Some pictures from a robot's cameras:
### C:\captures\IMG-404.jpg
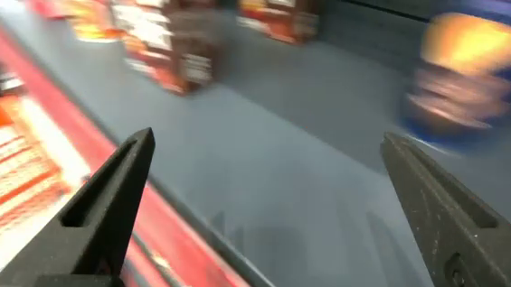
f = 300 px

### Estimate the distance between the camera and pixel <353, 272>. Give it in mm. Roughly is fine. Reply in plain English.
From the lens, pixel <353, 272> is about 187 mm away.

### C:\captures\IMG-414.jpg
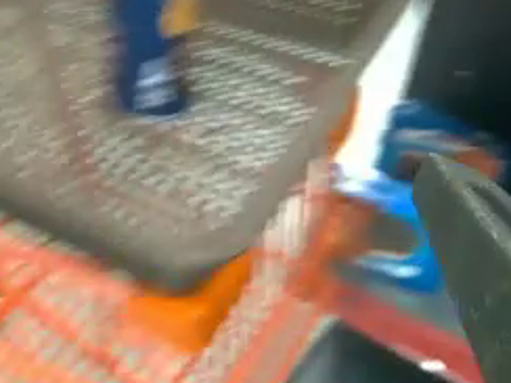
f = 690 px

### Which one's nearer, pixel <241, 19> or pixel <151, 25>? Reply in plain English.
Out of pixel <241, 19> and pixel <151, 25>, closest to the camera is pixel <151, 25>.

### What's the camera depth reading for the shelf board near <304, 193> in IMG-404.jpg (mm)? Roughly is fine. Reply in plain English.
The shelf board near <304, 193> in IMG-404.jpg appears at a camera distance of 231 mm.

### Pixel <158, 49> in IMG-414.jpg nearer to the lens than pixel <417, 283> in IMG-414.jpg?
Yes

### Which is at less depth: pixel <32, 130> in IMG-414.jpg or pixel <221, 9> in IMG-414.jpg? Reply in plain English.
From the camera's viewpoint, the closer of pixel <32, 130> in IMG-414.jpg and pixel <221, 9> in IMG-414.jpg is pixel <32, 130> in IMG-414.jpg.

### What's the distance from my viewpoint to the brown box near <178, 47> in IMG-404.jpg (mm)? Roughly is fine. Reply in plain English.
The camera is separated from the brown box near <178, 47> in IMG-404.jpg by 292 mm.

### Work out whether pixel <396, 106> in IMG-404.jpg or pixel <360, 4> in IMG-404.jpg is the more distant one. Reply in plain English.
Given pixel <396, 106> in IMG-404.jpg and pixel <360, 4> in IMG-404.jpg, the farther one from the lens is pixel <360, 4> in IMG-404.jpg.

